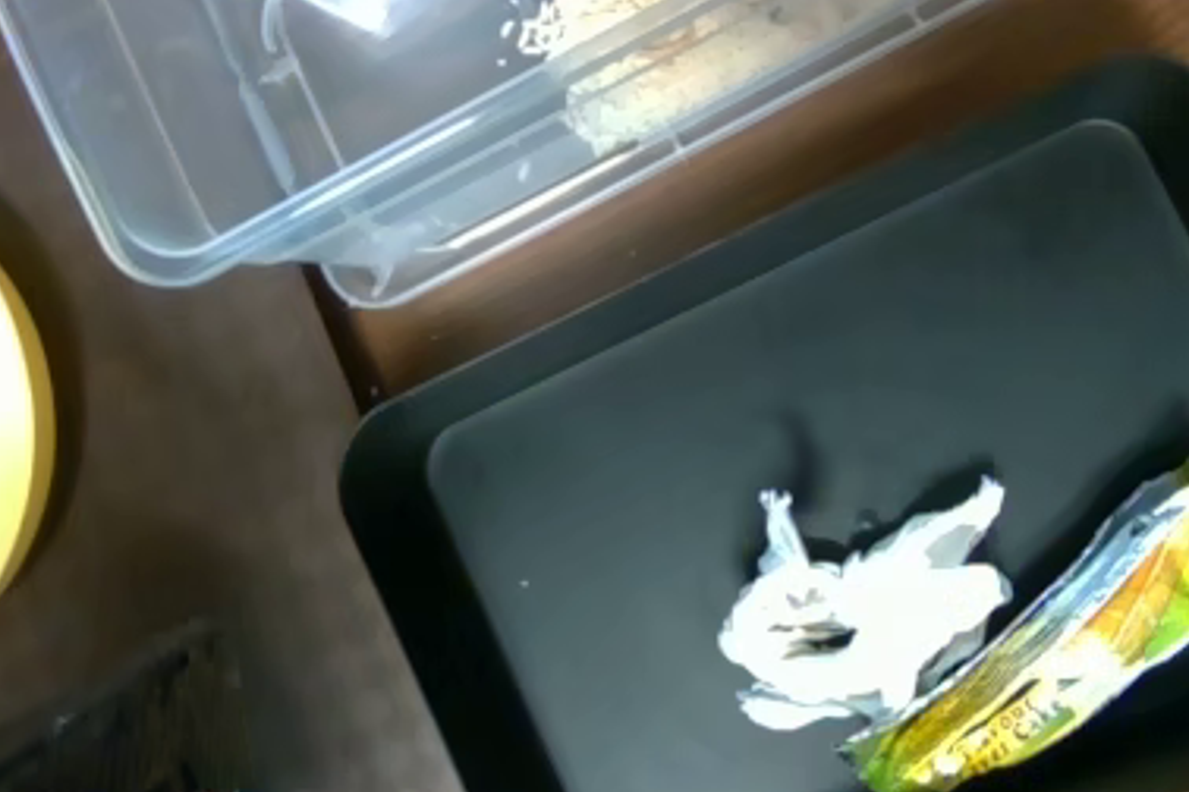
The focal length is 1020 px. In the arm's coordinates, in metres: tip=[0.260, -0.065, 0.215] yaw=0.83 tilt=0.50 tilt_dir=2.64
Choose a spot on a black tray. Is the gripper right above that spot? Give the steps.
Black tray: at (1027, 312)
Spot straight below the gripper: (825, 496)
Error right in the picture: about 0.061 m
Error up in the picture: about 0.057 m
Picture right, in the arm's axes = (cos(yaw), sin(yaw)) = (cos(0.83), sin(0.83)) = (0.675, 0.738)
Picture up, in the arm's axes = (-sin(yaw), cos(yaw)) = (-0.738, 0.675)
Move = error right * picture right + error up * picture up = 0.061 * (0.675, 0.738) + 0.057 * (-0.738, 0.675) = (-0.001, 0.083) m
Goal = tip + move = (0.260, -0.065) + (-0.001, 0.083) = (0.259, 0.018) m
Distance to move = sqrt((-0.001)^2 + 0.083^2) = 0.083 m
Lined up (within 0.02 m)? 0.083 >= 0.02, so no
